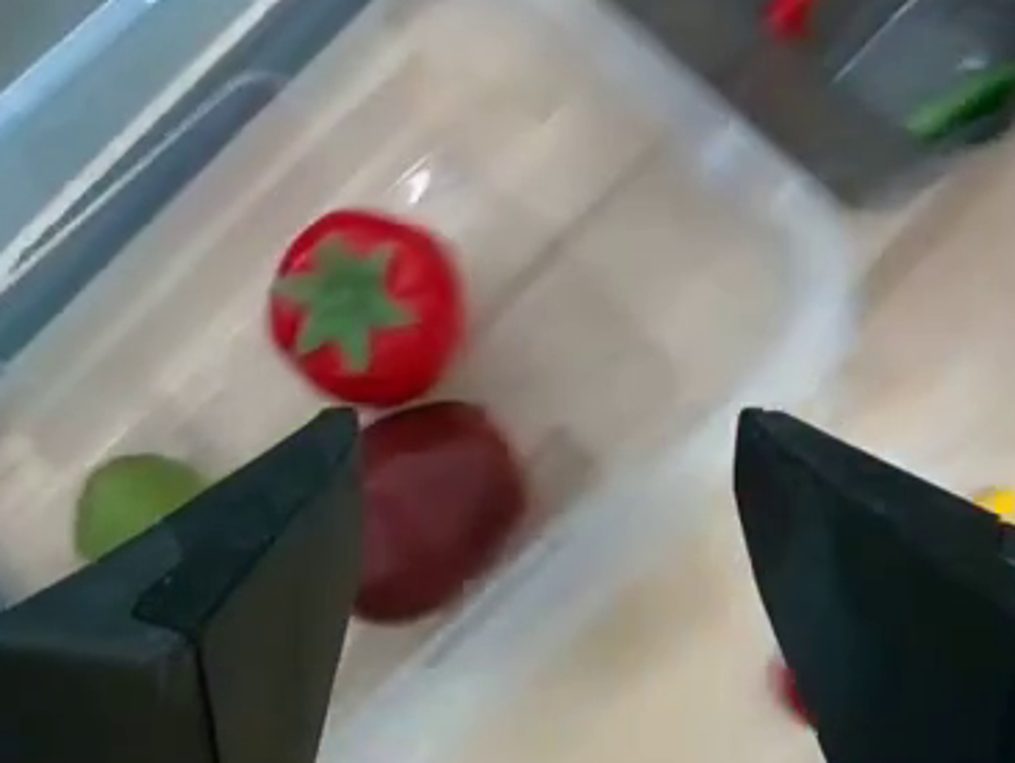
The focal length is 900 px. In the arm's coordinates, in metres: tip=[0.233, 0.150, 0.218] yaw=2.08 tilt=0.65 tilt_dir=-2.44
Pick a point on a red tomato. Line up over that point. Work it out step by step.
Red tomato: at (367, 309)
Spot straight below the gripper: (596, 520)
Error right in the image: about -0.070 m
Error up in the image: about 0.064 m
Image right, in the arm's axes = (cos(yaw), sin(yaw)) = (cos(2.08), sin(2.08)) = (-0.487, 0.873)
Image up, in the arm's axes = (-sin(yaw), cos(yaw)) = (-0.873, -0.487)
Move = error right * image right + error up * image up = -0.070 * (-0.487, 0.873) + 0.064 * (-0.873, -0.487) = (-0.022, -0.092) m
Target = tip + move = (0.233, 0.150) + (-0.022, -0.092) = (0.211, 0.058) m
Length of the move = sqrt((-0.022)^2 + (-0.092)^2) = 0.095 m
Lined up before the move (within 0.02 m)? 0.095 >= 0.02, so no
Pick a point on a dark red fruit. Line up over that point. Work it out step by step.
Dark red fruit: at (439, 509)
Spot straight below the gripper: (596, 520)
Error right in the image: about -0.047 m
Error up in the image: about 0.001 m
Image right, in the arm's axes = (cos(yaw), sin(yaw)) = (cos(2.08), sin(2.08)) = (-0.487, 0.873)
Image up, in the arm's axes = (-sin(yaw), cos(yaw)) = (-0.873, -0.487)
Move = error right * image right + error up * image up = -0.047 * (-0.487, 0.873) + 0.001 * (-0.873, -0.487) = (0.022, -0.042) m
Target = tip + move = (0.233, 0.150) + (0.022, -0.042) = (0.255, 0.108) m
Length of the move = sqrt(0.022^2 + (-0.042)^2) = 0.047 m
Lined up before the move (within 0.02 m)? 0.047 >= 0.02, so no
